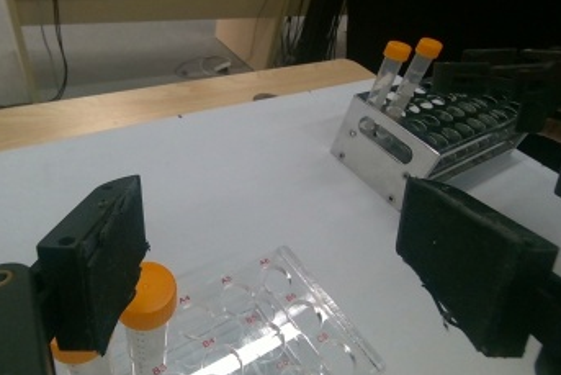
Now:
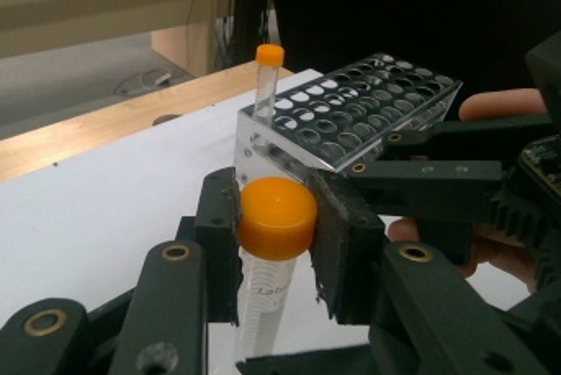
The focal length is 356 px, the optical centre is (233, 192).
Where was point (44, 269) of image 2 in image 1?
[180, 196]
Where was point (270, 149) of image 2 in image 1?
[373, 133]
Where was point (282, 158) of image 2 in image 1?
[388, 140]
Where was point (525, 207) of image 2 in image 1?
moved
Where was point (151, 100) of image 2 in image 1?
[250, 78]
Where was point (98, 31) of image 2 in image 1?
[175, 12]
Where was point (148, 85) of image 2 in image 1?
[207, 71]
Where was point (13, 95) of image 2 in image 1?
[83, 60]
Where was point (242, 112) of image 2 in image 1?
[358, 96]
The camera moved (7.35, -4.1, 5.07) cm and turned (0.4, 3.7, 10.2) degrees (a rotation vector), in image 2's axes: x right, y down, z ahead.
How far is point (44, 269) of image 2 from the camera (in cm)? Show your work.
In image 1: (180, 196)
Lens distortion: small
With the camera's turn undone = (180, 196) rotated by (-0.4, -3.7, -10.2) degrees = (158, 210)
Disparity in x = 158 - 44 = 114 px
Pixels from centre = 158 - 233 = -75 px
Depth = (focal length * move right - pixels from centre * move ahead) / disparity = (356 * 7.35 - (-75) * 5.07) / 114 = (2616.6 - (-380.25)) / 114 = 2996.85 / 114 = 26.3 cm
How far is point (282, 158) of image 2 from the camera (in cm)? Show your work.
In image 1: (388, 140)
Lens distortion: small
With the camera's turn undone = (388, 140) rotated by (-0.4, -3.7, -10.2) degrees = (350, 120)
Disparity in x = 350 - 282 = 68 px
Pixels from centre = 350 - 233 = 117 px
Depth = (focal length * move right - pixels from centre * move ahead) / disparity = (356 * 7.35 - 117 * 5.07) / 68 = (2616.6 - 593.19) / 68 = 2023.41 / 68 = 29.8 cm
